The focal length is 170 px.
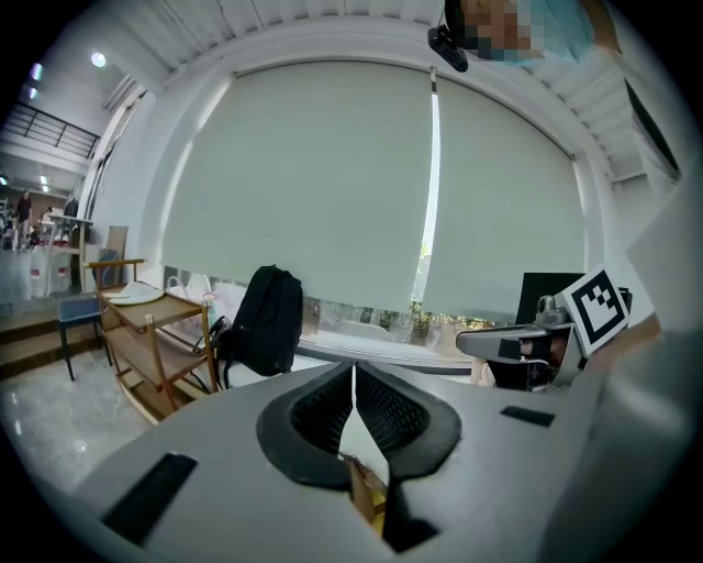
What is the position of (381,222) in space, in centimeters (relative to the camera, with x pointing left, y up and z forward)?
(-13.8, 27.2, 75.8)

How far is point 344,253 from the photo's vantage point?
77.0cm

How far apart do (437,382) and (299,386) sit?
2.61 inches

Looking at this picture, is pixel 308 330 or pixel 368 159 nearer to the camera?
pixel 368 159

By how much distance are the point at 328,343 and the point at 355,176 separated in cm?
96.5

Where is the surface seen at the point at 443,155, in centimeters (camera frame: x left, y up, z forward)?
(-50.0, 68.7, 72.2)

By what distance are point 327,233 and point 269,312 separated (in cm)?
45.3

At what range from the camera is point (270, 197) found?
75.6 centimetres

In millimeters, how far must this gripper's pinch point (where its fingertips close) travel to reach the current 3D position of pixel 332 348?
894

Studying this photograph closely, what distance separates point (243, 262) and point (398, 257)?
31.05 inches

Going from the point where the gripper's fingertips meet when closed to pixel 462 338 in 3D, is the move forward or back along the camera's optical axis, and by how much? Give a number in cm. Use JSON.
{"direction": "forward", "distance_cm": 5.7}

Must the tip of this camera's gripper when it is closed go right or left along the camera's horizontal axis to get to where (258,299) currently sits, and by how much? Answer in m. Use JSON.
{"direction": "left", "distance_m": 0.430}

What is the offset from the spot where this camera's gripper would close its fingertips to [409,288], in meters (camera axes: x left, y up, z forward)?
(-0.264, 0.010, 0.663)

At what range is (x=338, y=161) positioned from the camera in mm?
742

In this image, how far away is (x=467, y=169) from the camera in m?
0.72

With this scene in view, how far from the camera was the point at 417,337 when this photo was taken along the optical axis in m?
1.26

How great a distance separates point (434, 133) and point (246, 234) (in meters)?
1.20

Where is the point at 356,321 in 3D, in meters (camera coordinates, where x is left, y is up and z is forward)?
(-0.029, -0.333, 1.289)

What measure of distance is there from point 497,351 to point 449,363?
0.98m

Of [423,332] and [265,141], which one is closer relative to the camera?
[265,141]

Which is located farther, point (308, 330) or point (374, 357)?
point (308, 330)

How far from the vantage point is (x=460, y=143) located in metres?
0.71

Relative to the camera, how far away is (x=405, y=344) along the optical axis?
120.3 cm

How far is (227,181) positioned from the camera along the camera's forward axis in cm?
75.0

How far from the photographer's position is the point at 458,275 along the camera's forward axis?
2.463ft
